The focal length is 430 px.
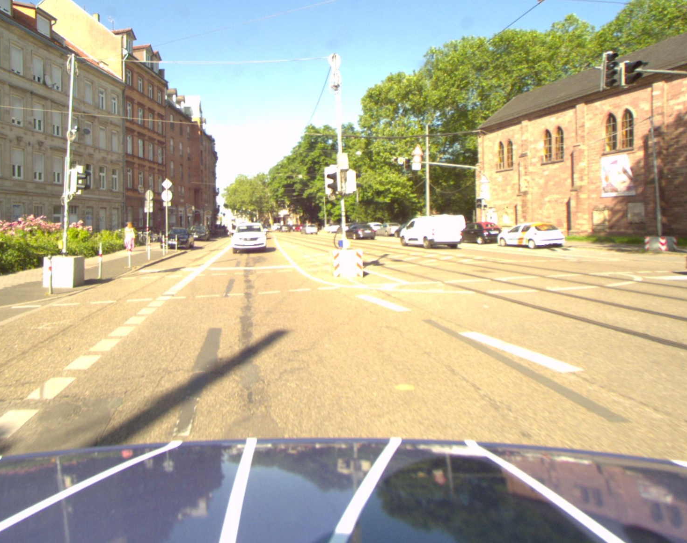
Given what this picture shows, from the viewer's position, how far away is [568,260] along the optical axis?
22.4m

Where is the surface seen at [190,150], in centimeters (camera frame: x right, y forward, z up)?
(-2044, 5242, 1600)

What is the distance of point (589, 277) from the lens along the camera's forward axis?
15357 mm

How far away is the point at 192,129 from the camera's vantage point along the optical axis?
172ft

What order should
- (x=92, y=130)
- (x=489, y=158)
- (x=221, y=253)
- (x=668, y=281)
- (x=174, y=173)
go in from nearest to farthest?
(x=668, y=281) < (x=221, y=253) < (x=92, y=130) < (x=489, y=158) < (x=174, y=173)

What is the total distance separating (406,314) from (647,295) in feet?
21.9

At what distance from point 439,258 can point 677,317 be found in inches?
513

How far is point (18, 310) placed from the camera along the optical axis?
7494 mm

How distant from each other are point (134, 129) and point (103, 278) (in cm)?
3068

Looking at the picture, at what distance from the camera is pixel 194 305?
8.33 metres

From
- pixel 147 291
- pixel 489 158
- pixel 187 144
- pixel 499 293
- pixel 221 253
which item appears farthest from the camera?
pixel 187 144

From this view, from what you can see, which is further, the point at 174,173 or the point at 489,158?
the point at 174,173

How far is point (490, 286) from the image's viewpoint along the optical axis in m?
12.7

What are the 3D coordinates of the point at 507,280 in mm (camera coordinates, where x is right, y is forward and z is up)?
(4651, 14330, -172)

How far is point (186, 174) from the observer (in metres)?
50.4

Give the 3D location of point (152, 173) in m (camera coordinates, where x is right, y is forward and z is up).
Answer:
(-20.34, 41.28, 10.26)

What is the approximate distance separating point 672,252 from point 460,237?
8.33 meters

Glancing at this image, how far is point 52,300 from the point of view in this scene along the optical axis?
8443 mm

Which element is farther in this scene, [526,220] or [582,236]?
[526,220]

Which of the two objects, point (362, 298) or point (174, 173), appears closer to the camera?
point (362, 298)

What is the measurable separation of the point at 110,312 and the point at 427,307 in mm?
6334

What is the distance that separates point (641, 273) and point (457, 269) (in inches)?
234

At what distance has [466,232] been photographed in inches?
971
